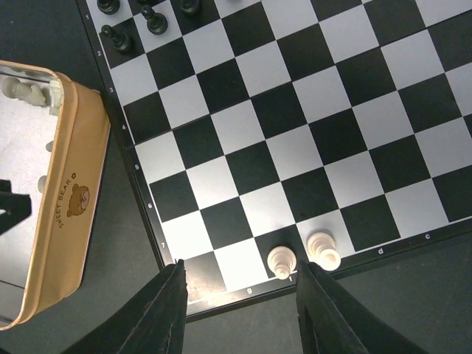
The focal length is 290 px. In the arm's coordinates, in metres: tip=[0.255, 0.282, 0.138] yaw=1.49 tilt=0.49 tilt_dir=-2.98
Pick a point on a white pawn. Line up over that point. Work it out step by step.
White pawn: at (281, 259)
Spot straight below the gripper: (260, 228)
Gap right in the image ≈ 0.015 m
Gap up in the image ≈ -0.019 m
Image right, in the arm's axes = (cos(yaw), sin(yaw)) = (cos(1.49), sin(1.49)) = (0.081, 0.997)
Image up, in the arm's axes = (-sin(yaw), cos(yaw)) = (-0.997, 0.081)
Move = gap right * image right + gap up * image up = 0.015 * (0.081, 0.997) + (-0.019) * (-0.997, 0.081) = (0.020, 0.013) m
Goal = tip + move = (0.255, 0.282) + (0.020, 0.013) = (0.275, 0.295) m
Length of the move = sqrt(0.020^2 + 0.013^2) = 0.024 m
Already lined up (within 0.02 m)? 0.024 >= 0.02, so no
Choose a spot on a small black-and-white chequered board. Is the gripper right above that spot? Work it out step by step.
Small black-and-white chequered board: at (279, 121)
Spot straight below the gripper: (260, 228)
Gap right in the image ≈ 0.014 m
Gap up in the image ≈ 0.076 m
Image right, in the arm's axes = (cos(yaw), sin(yaw)) = (cos(1.49), sin(1.49)) = (0.081, 0.997)
Image up, in the arm's axes = (-sin(yaw), cos(yaw)) = (-0.997, 0.081)
Move = gap right * image right + gap up * image up = 0.014 * (0.081, 0.997) + 0.076 * (-0.997, 0.081) = (-0.075, 0.020) m
Goal = tip + move = (0.255, 0.282) + (-0.075, 0.020) = (0.180, 0.302) m
Length of the move = sqrt((-0.075)^2 + 0.020^2) = 0.078 m
Lined up (within 0.02 m)? 0.078 >= 0.02, so no
